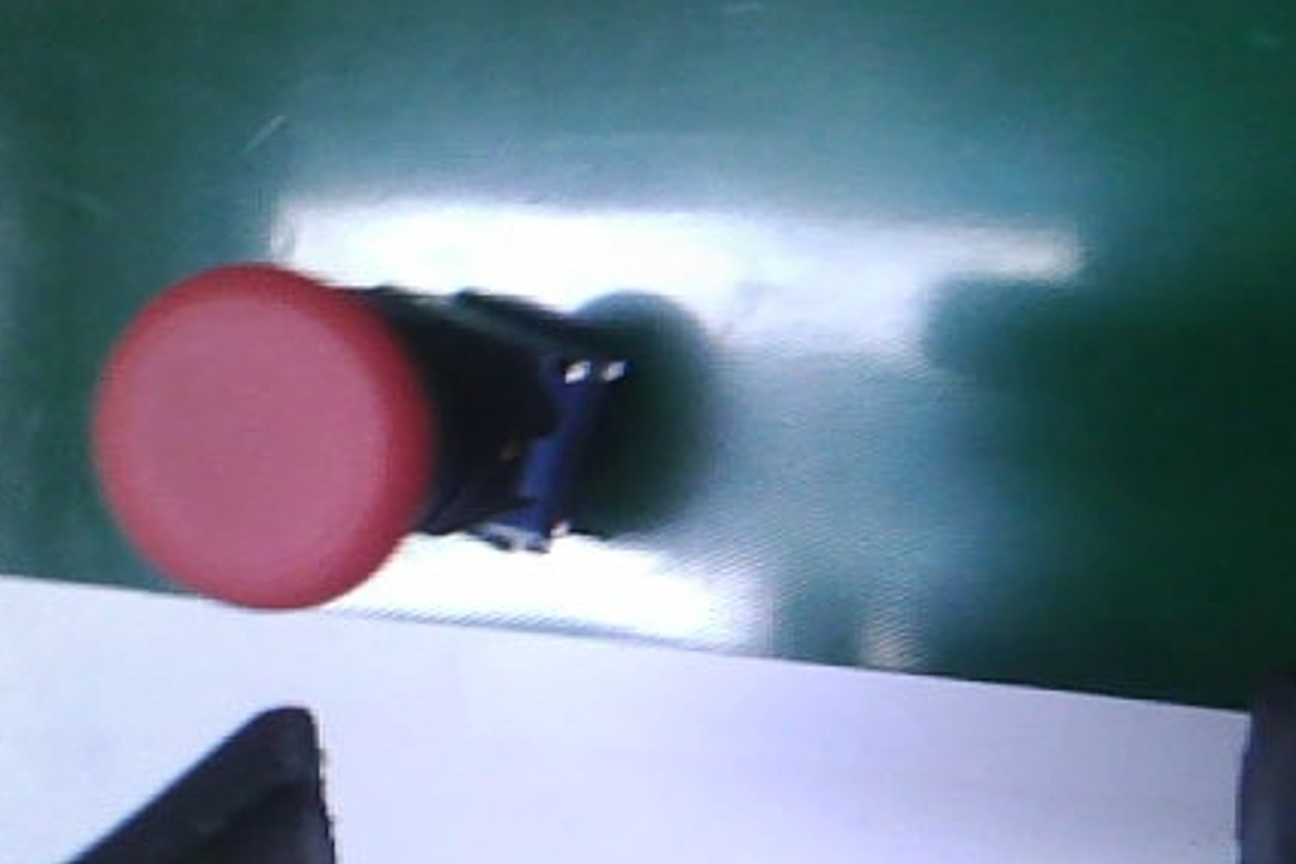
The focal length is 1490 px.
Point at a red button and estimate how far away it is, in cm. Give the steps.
Position in the image: (266, 433)
Edges: (101, 383), (427, 492)
Size in the image = √((427 − 101)² + (492 − 383)²) = 344 px
True size ≈ 2.9 cm
Depth = focal length × true size ÷ size in the image = 1490 × 2.9 ÷ 344 = 12.6 cm
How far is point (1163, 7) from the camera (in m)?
0.213
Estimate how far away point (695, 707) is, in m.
0.305
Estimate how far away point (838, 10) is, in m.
0.221
